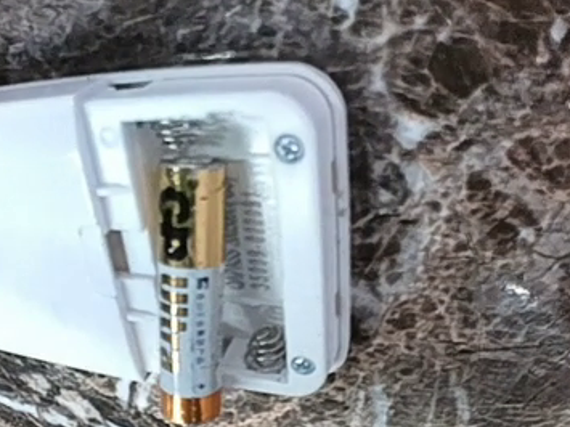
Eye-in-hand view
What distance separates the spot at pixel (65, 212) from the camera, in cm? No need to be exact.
8
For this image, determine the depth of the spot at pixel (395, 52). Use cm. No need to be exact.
7
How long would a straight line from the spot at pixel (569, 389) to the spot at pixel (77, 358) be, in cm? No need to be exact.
9
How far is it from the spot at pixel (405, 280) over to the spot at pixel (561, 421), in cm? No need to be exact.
4
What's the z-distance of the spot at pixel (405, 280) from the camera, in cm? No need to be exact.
9
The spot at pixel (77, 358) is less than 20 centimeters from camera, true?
yes
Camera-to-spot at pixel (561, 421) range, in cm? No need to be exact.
9
